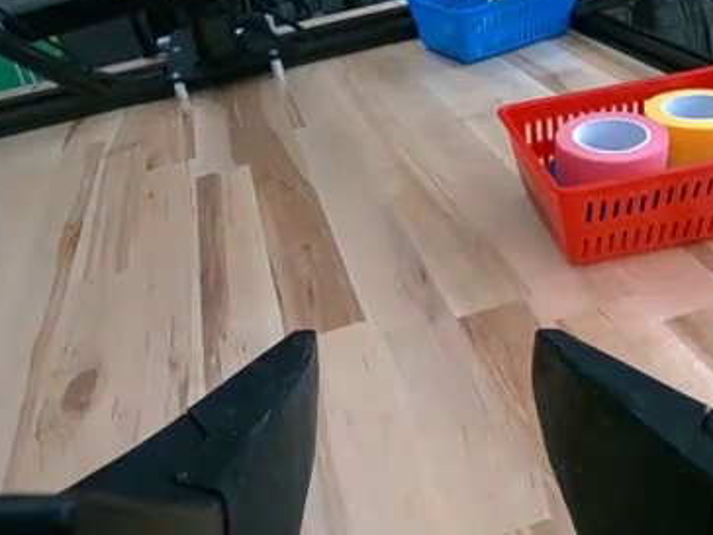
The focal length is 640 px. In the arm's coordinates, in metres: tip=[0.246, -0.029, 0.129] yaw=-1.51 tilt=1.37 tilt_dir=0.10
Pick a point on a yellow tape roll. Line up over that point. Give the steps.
Yellow tape roll: pixel (704, 114)
Spot straight below the gripper: below the image
Offset right in the image ~ 0.168 m
Offset up in the image ~ 0.267 m
Image right, in the arm's axes = (cos(yaw), sin(yaw)) = (cos(-1.51), sin(-1.51)) = (0.061, -0.998)
Image up, in the arm's axes = (-sin(yaw), cos(yaw)) = (0.998, 0.061)
Move = offset right * image right + offset up * image up = 0.168 * (0.061, -0.998) + 0.267 * (0.998, 0.061) = (0.277, -0.151) m
Goal = tip + move = (0.246, -0.029) + (0.277, -0.151) = (0.523, -0.180) m
Distance to move = sqrt(0.277**2 + (-0.151)**2) = 0.315 m
Lined up before the move (within 0.02 m)? 0.315 >= 0.02, so no
